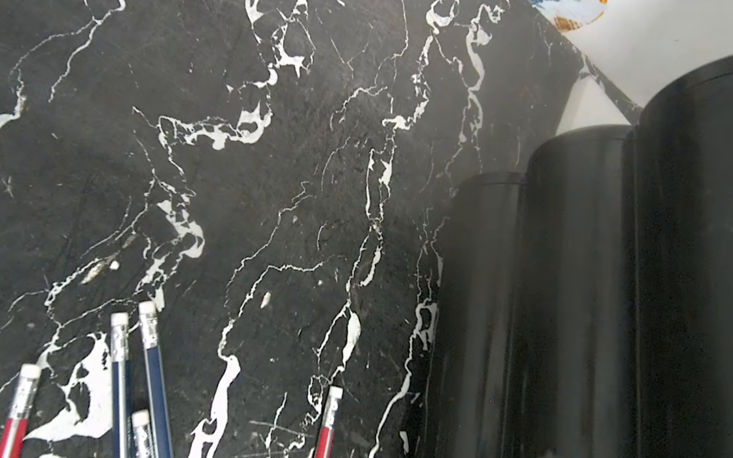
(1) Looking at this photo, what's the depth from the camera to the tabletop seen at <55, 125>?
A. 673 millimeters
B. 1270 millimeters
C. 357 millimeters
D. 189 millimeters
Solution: D
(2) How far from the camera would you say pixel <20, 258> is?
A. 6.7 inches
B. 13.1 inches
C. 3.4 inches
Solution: A
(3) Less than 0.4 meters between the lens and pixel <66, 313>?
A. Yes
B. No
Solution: A
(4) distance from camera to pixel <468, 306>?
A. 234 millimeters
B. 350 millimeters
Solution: A
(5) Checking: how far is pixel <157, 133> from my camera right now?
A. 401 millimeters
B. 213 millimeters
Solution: B
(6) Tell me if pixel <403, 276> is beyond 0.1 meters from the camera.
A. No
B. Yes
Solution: B
